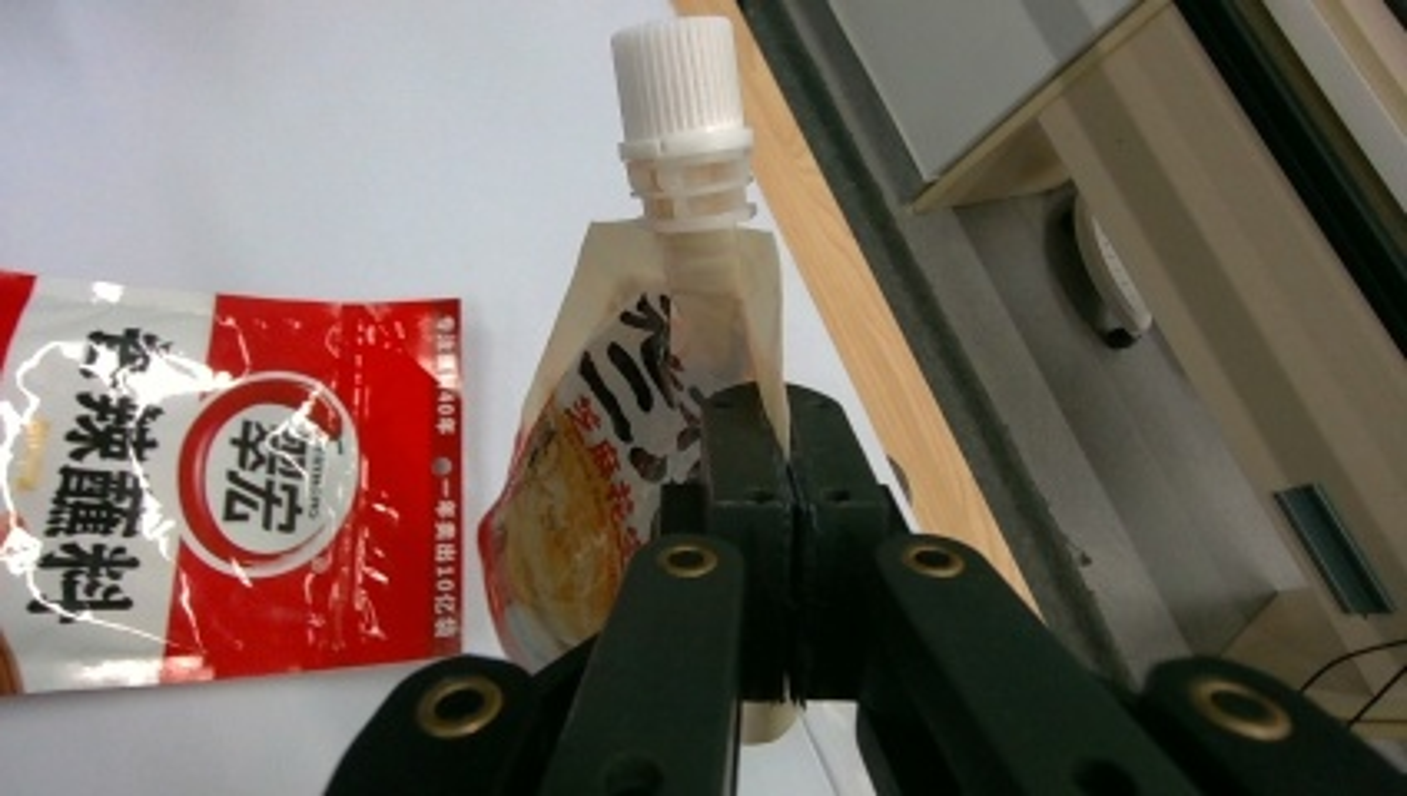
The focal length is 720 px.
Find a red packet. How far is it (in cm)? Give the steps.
Position in the image: (230, 422)
Endpoints: (230, 296), (230, 674)
Span in the image = 674 - 296 = 378 px
True span: about 15.3 cm
Depth = focal length * true span / span in the image = 720 * 15.3 / 378 = 29.1 cm
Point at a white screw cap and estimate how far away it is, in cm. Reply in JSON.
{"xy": [705, 107], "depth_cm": 9.3}
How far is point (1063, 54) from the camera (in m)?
1.24
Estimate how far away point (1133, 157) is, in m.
1.22
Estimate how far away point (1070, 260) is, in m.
1.79
